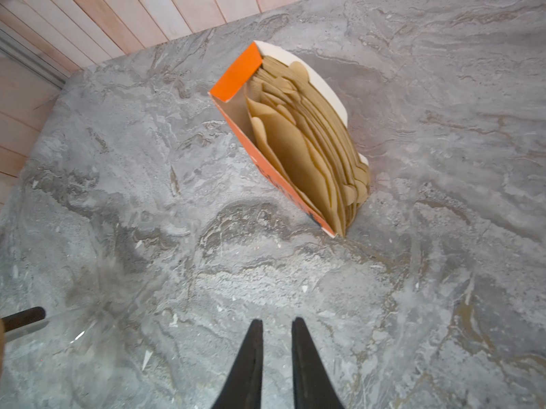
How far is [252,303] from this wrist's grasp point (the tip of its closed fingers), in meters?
0.14

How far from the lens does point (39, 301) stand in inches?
14.59

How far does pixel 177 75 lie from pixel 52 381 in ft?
1.52

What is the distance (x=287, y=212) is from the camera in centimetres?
24.6

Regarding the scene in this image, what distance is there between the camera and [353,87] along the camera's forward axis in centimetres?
26.0

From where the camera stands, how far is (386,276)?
192 mm

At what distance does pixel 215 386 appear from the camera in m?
0.22

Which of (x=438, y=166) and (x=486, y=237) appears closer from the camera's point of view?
(x=486, y=237)

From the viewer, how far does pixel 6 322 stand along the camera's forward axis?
27.8 centimetres

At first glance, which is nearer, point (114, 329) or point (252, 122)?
point (252, 122)

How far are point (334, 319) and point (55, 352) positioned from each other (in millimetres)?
387

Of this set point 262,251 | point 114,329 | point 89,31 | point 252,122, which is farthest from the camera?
point 89,31

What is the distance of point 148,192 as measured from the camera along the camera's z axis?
34.6cm

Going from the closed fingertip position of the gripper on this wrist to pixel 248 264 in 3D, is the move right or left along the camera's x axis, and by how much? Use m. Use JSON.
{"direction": "left", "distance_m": 0.026}

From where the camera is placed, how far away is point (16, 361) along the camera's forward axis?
0.35 meters

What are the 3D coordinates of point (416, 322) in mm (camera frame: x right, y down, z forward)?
(111, 85, 176)

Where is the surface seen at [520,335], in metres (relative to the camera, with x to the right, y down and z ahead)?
(0.166, 0.082, 0.152)

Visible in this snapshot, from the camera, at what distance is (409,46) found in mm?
246

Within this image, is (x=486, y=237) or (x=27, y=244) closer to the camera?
(x=486, y=237)

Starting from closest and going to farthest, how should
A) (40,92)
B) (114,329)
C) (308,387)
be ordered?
1. (308,387)
2. (114,329)
3. (40,92)

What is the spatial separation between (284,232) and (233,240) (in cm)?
6.2

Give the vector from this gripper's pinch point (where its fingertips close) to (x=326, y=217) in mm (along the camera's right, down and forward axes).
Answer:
(45, -39, 98)

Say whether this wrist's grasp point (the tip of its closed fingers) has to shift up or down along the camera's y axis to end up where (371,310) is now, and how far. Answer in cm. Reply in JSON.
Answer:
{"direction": "down", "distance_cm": 3.3}

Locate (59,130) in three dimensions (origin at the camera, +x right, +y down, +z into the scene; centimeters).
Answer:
(-49.6, -16.1, 53.6)

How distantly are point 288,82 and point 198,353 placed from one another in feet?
0.83

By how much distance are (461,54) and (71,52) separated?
78.2 centimetres

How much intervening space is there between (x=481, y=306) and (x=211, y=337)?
234 mm
